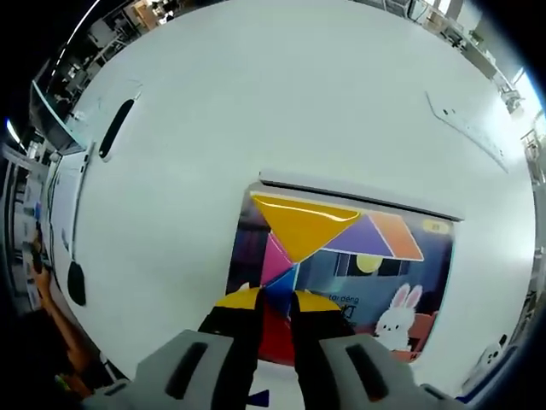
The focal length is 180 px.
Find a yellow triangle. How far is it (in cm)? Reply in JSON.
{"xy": [304, 226], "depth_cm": 13.0}
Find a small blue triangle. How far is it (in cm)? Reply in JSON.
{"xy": [279, 289], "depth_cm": 12.4}
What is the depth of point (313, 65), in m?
0.18
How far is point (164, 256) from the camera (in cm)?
15.8
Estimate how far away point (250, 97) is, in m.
0.18
